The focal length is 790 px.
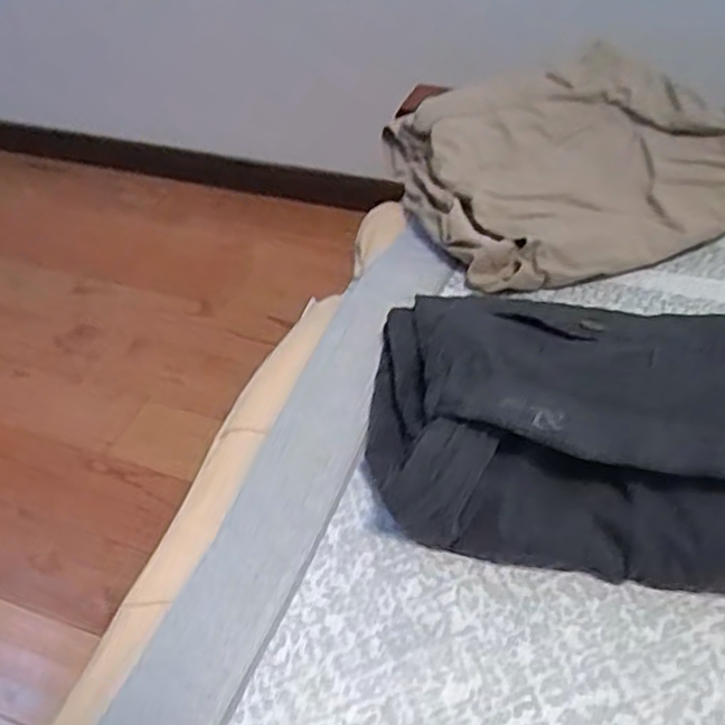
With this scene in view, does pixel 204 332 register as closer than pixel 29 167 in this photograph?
Yes

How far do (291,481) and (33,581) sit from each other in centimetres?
75.9

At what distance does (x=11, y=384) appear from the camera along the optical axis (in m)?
1.407

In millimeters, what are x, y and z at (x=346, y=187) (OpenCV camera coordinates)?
(-32, -350, 1582)

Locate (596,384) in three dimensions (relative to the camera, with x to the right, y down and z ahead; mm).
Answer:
(131, 12, 444)

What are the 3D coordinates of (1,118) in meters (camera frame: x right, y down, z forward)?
(-0.880, -0.596, 1.933)

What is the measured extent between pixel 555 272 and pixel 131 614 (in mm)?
366

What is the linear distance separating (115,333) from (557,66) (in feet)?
3.336

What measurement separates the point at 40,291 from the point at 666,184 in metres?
1.295

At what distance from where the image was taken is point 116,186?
1.872 meters

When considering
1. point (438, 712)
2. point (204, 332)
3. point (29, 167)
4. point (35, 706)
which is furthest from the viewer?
point (29, 167)

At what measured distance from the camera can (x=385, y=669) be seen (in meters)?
0.405

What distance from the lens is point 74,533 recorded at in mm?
1138

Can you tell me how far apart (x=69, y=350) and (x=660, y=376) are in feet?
4.009

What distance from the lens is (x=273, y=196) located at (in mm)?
1699

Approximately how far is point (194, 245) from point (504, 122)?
1.014m

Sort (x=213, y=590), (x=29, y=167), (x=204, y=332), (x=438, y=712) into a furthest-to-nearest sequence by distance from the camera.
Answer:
(x=29, y=167)
(x=204, y=332)
(x=213, y=590)
(x=438, y=712)

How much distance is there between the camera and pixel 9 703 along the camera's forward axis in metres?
0.990

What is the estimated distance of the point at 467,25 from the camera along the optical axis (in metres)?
0.624

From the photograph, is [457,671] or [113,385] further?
[113,385]

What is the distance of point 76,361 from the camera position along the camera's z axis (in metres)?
1.428

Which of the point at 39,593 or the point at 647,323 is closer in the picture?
the point at 647,323

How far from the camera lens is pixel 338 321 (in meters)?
0.586
